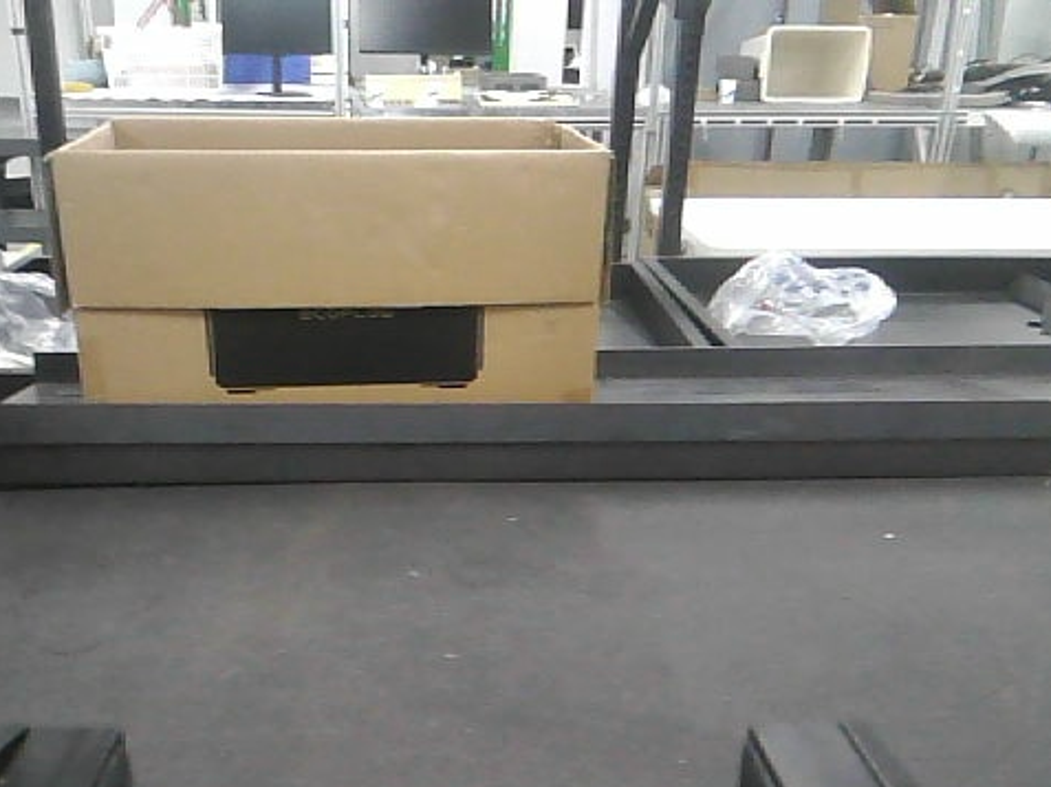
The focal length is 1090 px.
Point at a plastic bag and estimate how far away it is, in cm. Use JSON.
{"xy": [774, 296], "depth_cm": 167.8}
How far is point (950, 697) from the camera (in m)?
0.687
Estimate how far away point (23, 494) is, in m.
0.949
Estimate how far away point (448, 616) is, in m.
0.766
